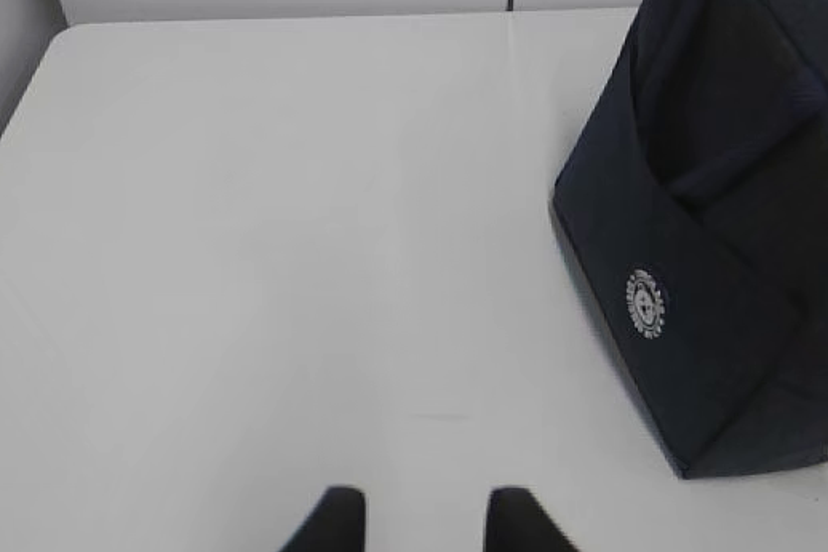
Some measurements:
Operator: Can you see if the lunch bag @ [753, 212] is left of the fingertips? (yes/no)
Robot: no
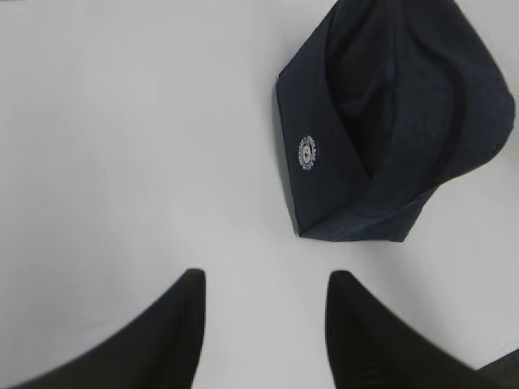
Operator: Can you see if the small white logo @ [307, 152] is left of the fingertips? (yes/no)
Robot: no
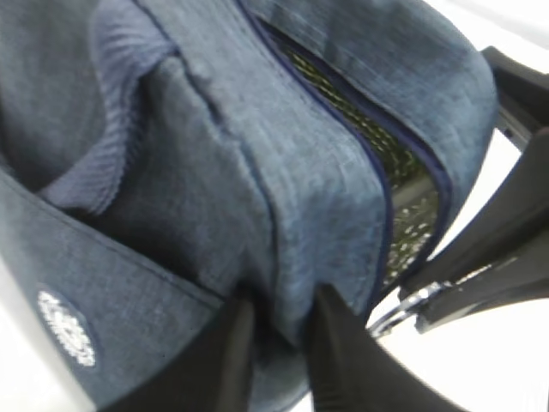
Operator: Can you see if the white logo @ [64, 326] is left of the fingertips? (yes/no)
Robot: yes
